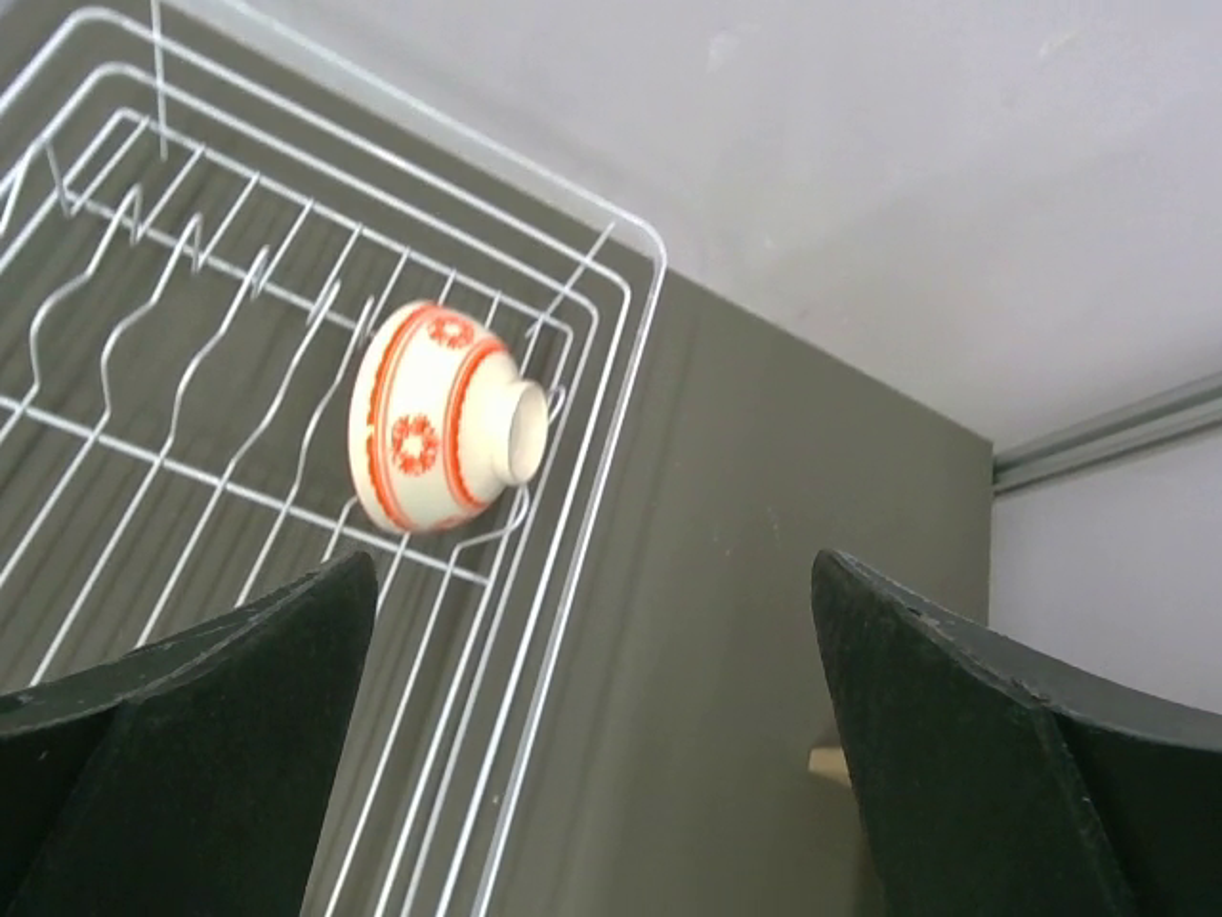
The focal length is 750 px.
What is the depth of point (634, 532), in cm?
47.5
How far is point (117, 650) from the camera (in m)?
0.339
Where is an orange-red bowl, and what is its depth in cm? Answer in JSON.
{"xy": [440, 444], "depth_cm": 32.4}
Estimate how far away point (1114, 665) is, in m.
0.528
